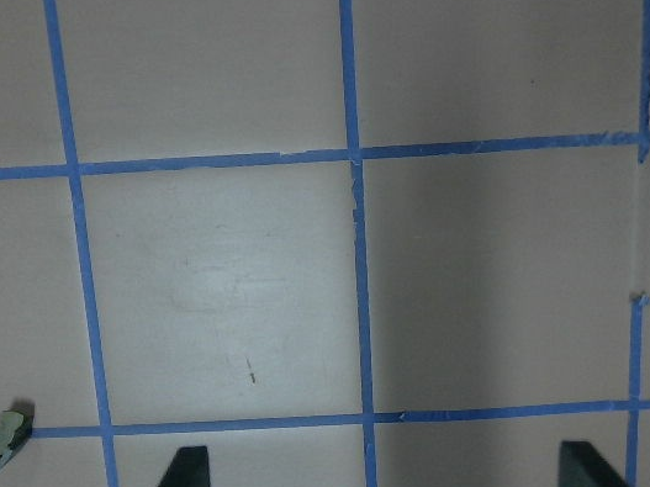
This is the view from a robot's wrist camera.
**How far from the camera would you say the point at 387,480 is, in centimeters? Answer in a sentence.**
Looking through the camera, the point at 387,480 is about 53.3 centimeters away.

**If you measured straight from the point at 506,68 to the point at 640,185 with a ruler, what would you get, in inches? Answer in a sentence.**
The direct distance between the point at 506,68 and the point at 640,185 works out to 6.0 inches.

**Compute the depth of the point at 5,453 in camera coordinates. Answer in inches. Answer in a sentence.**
The camera is separated from the point at 5,453 by 20.0 inches.

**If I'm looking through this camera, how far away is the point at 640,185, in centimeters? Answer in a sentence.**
The point at 640,185 lies at roughly 47.9 centimeters from the camera.

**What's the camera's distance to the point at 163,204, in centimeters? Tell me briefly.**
The point at 163,204 is at a depth of 49.4 centimeters.

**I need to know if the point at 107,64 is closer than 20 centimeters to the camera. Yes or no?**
no

